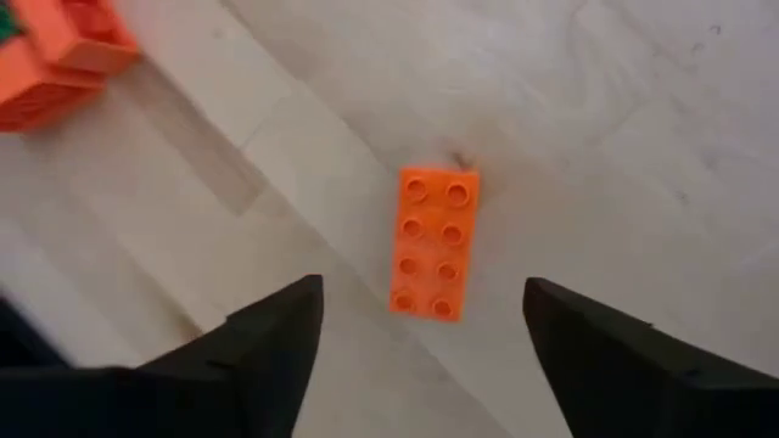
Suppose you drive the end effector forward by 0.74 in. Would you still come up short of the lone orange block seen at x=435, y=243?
Yes
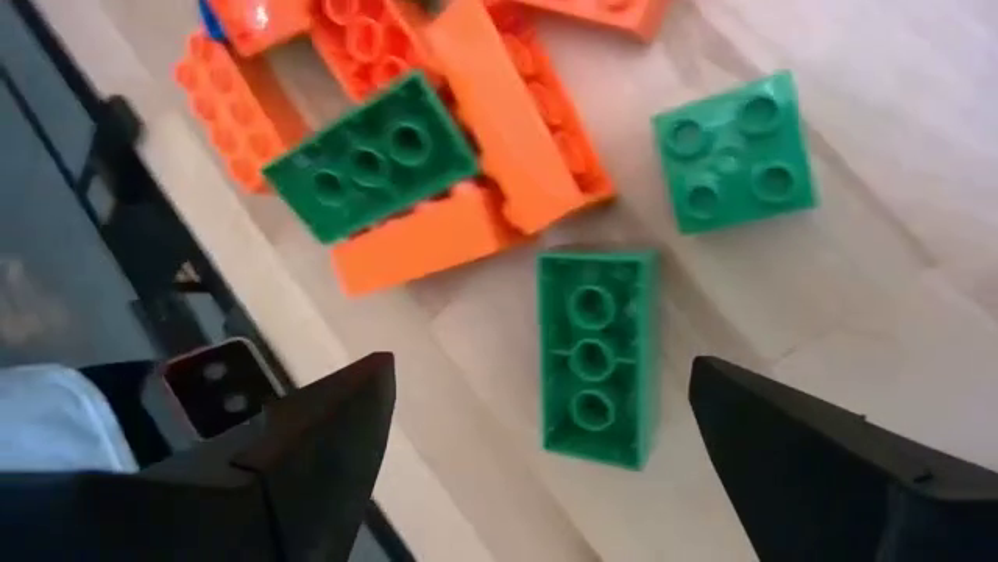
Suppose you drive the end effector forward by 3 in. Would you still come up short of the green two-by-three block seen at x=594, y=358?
No
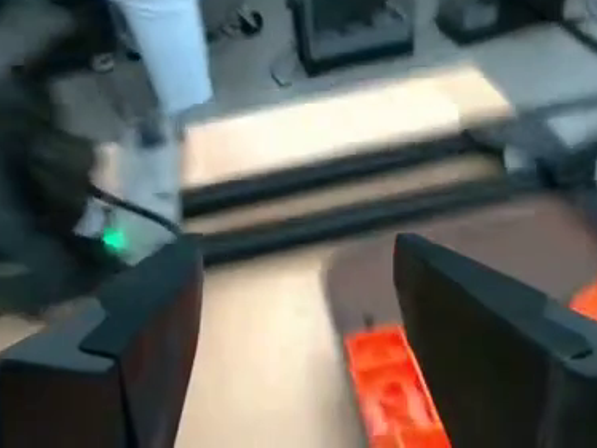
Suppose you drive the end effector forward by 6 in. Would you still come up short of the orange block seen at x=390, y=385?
No
